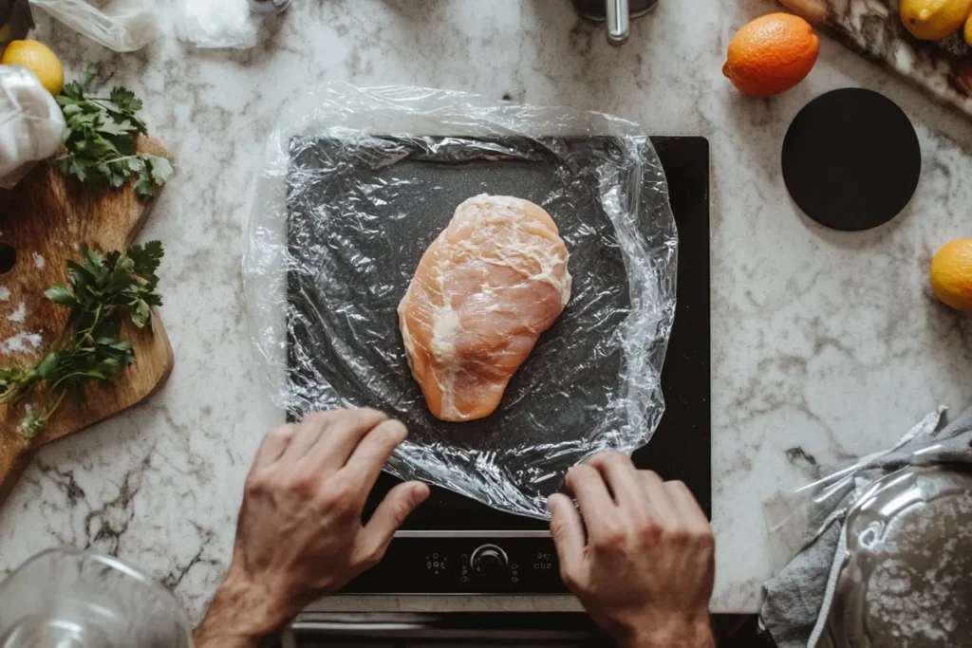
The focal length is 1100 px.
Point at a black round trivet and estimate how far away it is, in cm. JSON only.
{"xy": [851, 159], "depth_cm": 89.4}
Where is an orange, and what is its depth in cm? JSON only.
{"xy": [771, 54], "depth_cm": 84.4}
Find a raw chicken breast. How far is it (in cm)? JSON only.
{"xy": [482, 303], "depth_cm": 86.3}
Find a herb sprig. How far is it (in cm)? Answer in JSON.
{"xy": [107, 139], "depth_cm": 86.3}
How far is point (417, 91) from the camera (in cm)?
89.8
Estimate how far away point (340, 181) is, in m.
0.889
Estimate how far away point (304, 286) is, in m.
0.881
